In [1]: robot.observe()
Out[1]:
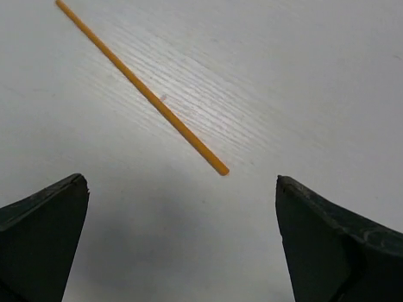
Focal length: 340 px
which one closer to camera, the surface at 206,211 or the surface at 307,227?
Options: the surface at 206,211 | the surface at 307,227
the surface at 307,227
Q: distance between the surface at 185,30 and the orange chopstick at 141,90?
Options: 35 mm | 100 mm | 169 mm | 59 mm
59 mm
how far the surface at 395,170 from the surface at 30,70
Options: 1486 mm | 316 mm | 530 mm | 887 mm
316 mm
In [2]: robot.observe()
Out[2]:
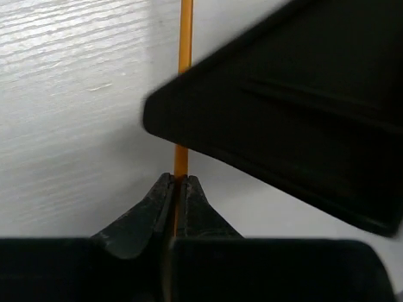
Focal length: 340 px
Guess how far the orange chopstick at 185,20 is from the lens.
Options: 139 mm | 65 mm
139 mm
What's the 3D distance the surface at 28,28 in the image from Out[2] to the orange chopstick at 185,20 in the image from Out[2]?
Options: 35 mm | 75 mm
75 mm
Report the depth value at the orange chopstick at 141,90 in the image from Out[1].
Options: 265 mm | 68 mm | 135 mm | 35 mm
265 mm
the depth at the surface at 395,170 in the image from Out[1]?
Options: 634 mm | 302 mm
302 mm
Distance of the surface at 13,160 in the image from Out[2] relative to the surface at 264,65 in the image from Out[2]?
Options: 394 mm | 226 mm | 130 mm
130 mm
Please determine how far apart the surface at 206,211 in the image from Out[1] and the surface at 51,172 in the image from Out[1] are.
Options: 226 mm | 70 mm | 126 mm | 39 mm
126 mm
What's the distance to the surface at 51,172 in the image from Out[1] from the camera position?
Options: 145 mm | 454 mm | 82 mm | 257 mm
257 mm
